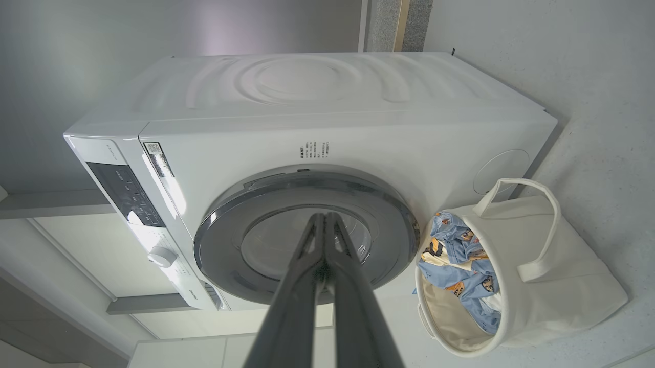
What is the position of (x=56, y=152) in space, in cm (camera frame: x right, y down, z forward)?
(-142.7, -16.4, 127.0)

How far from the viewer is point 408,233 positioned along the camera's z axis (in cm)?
52.0

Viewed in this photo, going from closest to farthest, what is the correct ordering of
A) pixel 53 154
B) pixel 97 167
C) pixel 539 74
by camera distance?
pixel 97 167 → pixel 539 74 → pixel 53 154

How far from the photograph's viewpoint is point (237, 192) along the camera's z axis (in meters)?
0.439

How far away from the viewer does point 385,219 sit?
1.652 feet

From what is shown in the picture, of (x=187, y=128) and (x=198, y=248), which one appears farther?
(x=198, y=248)

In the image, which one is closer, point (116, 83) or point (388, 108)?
point (388, 108)

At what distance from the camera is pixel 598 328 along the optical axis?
0.399 meters

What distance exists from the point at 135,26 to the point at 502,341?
1.530m

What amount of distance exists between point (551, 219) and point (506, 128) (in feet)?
0.591

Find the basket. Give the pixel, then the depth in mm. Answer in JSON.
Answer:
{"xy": [563, 301], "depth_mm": 345}

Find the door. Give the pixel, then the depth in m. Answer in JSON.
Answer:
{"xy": [225, 240], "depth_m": 0.520}

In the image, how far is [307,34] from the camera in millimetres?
1148

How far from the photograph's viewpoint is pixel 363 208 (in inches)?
19.10

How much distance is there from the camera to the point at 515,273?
35.4cm

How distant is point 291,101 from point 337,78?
15.2 cm

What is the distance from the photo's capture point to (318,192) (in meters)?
0.438

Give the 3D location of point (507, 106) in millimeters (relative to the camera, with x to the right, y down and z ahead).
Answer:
(343, -145, 464)

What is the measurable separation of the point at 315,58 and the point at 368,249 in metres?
0.520
